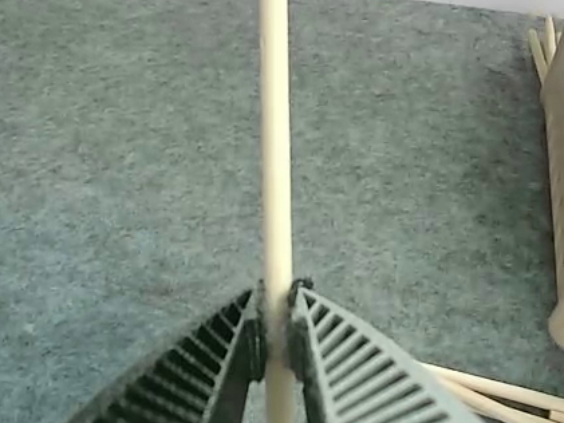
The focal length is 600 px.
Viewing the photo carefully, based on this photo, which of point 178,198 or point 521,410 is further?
point 178,198

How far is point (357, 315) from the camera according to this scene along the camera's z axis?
25.8 centimetres

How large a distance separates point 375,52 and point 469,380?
0.242m

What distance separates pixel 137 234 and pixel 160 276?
0.030m

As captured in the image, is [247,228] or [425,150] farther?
[425,150]

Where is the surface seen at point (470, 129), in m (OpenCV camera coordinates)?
(0.109, -0.047, 0.348)

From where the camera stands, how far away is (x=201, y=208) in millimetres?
309

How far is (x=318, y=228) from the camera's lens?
0.298 metres

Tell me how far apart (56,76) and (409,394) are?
361 millimetres

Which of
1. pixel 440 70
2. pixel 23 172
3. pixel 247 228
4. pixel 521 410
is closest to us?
pixel 521 410

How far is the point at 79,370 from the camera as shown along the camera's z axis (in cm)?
24.8

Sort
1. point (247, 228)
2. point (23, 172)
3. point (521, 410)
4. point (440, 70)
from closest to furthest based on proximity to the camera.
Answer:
point (521, 410) < point (247, 228) < point (23, 172) < point (440, 70)

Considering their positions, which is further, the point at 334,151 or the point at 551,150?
the point at 334,151

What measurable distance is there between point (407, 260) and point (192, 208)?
11.1 cm

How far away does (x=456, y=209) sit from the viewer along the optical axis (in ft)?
0.998

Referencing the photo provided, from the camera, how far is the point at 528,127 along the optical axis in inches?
13.65

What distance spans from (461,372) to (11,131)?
28.0 cm

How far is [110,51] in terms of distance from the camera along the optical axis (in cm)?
41.3

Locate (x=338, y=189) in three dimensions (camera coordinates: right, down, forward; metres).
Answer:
(0.029, -0.012, 0.316)

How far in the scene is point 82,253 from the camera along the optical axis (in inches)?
11.44

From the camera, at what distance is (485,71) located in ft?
1.269

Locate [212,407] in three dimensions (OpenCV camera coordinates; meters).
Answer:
(-0.011, 0.031, 0.096)

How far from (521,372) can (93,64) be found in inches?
12.46
